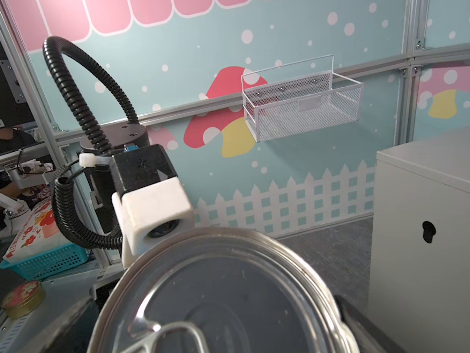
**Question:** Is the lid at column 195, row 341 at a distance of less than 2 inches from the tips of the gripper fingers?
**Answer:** yes

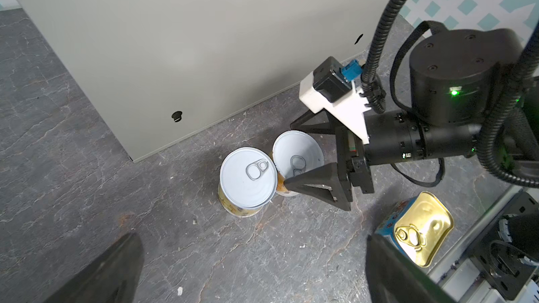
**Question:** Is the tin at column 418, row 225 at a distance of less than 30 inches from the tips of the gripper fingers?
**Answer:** yes

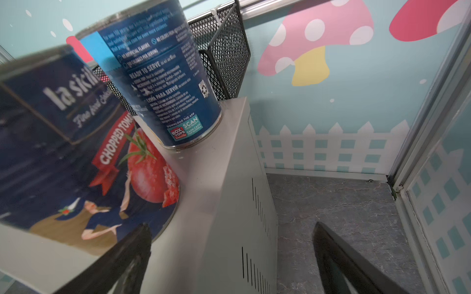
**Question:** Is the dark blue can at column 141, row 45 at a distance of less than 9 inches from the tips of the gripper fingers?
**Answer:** yes

